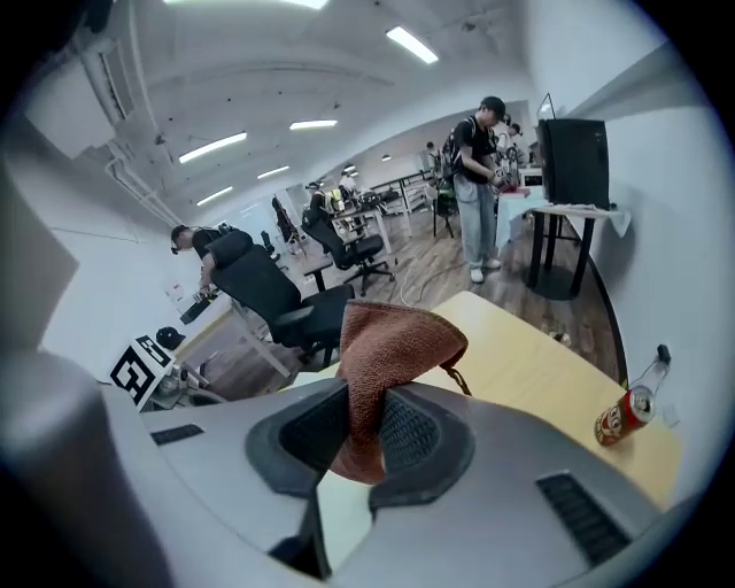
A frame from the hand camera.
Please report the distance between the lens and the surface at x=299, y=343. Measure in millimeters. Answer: 977
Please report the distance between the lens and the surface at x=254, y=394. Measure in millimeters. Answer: 1275
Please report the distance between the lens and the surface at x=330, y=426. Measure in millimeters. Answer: 74
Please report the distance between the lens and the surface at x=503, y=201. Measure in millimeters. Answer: 993
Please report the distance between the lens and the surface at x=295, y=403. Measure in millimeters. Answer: 67
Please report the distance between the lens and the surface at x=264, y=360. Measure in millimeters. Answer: 1639
